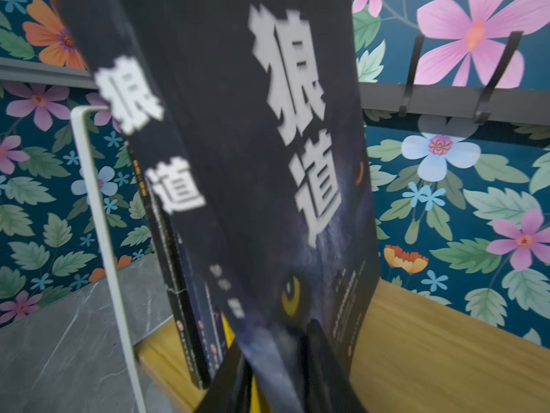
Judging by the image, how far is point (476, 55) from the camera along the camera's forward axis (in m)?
0.263

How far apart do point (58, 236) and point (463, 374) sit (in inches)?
26.45

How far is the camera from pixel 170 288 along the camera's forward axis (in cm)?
13.3

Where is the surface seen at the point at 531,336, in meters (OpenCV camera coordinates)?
(0.343, 0.163, 0.315)

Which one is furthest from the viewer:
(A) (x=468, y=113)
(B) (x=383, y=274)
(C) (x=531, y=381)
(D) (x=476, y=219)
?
(B) (x=383, y=274)

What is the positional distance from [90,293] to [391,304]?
54.8 centimetres

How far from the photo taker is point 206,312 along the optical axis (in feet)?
0.397

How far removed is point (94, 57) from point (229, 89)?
0.030 m

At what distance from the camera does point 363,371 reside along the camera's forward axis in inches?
6.55

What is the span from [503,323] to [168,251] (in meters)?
0.445

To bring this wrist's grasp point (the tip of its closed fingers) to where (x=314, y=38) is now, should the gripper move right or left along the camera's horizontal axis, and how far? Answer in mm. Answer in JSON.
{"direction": "right", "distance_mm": 20}

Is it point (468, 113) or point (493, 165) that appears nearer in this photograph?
point (468, 113)

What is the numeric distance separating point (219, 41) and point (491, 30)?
1.139 ft

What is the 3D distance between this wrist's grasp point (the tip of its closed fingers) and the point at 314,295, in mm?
22

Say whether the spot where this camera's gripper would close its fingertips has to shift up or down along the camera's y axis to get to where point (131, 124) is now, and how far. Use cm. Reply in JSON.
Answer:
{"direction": "up", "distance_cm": 6.4}

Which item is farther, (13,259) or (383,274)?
(13,259)

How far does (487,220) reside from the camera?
30.6 centimetres

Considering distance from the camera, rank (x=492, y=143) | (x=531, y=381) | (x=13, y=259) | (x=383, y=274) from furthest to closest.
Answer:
(x=13, y=259), (x=383, y=274), (x=492, y=143), (x=531, y=381)

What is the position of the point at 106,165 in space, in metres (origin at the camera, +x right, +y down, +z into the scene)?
(-0.389, -0.088, 0.528)

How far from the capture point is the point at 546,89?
9.59 inches

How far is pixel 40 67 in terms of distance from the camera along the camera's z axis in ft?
1.252

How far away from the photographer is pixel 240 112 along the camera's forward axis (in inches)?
2.68

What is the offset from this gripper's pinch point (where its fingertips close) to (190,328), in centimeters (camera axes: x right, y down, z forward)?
(-4.9, 1.8, 4.0)

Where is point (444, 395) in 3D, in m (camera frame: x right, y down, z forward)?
(0.112, 0.117, 0.156)

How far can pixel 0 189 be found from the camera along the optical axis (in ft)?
1.316

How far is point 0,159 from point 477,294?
0.787 m

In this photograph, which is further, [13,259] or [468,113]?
[13,259]
